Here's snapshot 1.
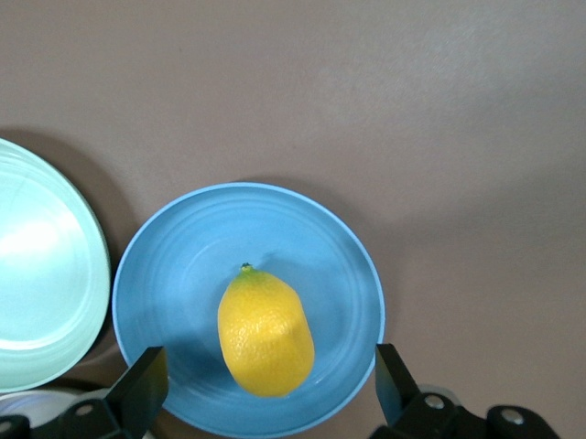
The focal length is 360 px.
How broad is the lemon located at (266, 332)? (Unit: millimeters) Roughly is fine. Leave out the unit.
58
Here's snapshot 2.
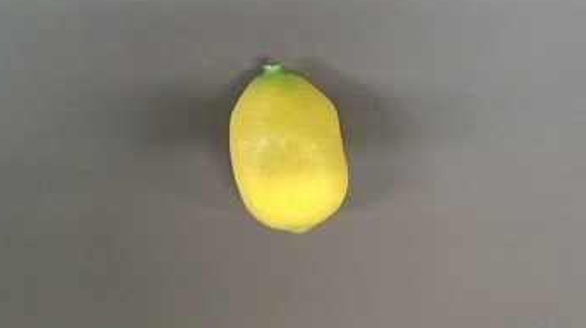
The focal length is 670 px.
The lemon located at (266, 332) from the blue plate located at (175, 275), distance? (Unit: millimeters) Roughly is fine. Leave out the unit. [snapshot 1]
93
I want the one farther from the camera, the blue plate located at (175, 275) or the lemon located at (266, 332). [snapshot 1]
blue plate
